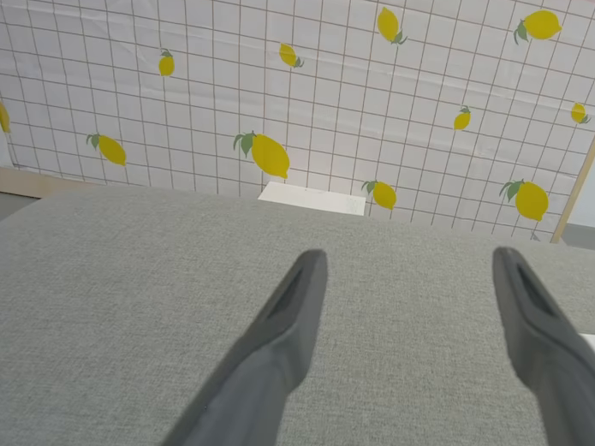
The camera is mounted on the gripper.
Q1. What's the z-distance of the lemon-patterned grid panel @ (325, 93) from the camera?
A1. approx. 35in

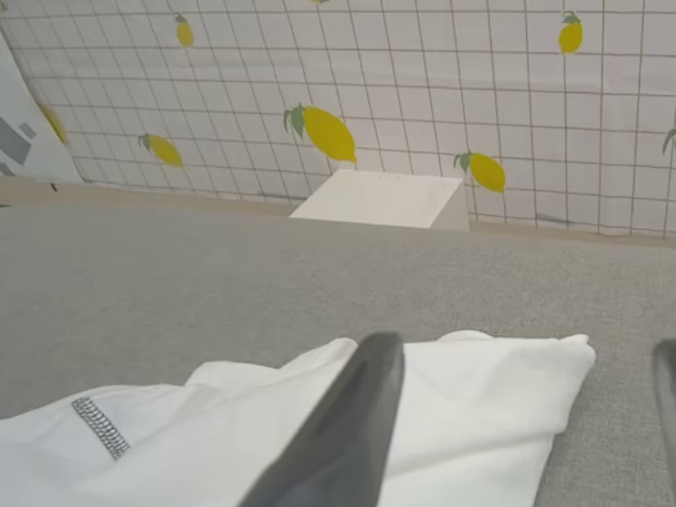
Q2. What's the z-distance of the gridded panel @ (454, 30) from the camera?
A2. approx. 34in

